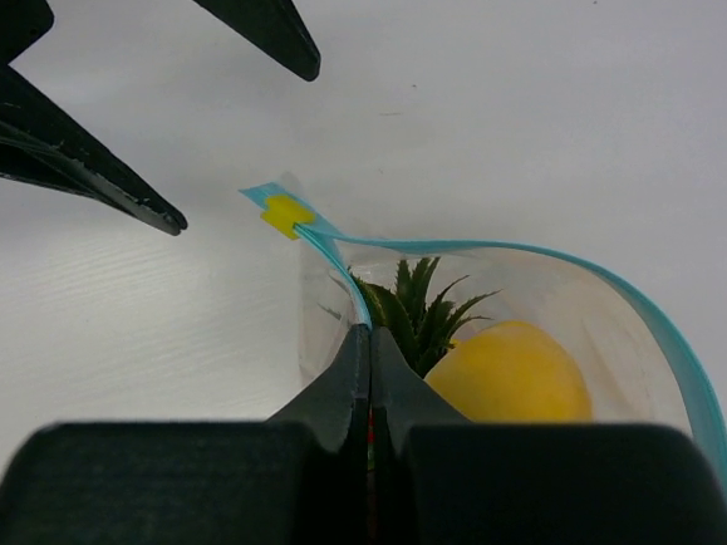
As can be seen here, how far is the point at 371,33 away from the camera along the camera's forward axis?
385 mm

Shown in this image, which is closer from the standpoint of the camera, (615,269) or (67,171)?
(67,171)

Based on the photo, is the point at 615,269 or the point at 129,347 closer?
the point at 129,347

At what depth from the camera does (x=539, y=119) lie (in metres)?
0.385

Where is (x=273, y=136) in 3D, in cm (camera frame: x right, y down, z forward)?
(-6.6, -10.0, 36.3)

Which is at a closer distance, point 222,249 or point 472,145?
point 222,249

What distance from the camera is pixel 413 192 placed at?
1.198ft

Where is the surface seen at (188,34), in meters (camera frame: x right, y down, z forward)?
(-0.131, -0.179, 0.371)

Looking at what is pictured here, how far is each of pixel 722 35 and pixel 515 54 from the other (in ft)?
0.627

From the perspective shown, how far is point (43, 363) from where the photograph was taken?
322 mm

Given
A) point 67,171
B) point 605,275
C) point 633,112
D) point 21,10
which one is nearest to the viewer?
point 67,171

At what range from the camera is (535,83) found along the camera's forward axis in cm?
39.1

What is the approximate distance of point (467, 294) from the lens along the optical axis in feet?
1.164

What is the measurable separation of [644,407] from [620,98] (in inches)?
9.66

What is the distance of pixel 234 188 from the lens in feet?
1.159

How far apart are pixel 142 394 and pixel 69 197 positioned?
0.145 metres

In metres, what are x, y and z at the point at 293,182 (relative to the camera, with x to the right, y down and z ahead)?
(-0.051, -0.065, 0.358)

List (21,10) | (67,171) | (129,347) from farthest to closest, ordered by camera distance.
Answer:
(129,347)
(21,10)
(67,171)

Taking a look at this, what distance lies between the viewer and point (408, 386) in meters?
0.096

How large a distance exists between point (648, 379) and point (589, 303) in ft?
0.230

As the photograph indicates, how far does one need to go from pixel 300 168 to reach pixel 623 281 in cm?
25.6

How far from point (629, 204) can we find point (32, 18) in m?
0.386

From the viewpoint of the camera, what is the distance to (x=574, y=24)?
404 millimetres
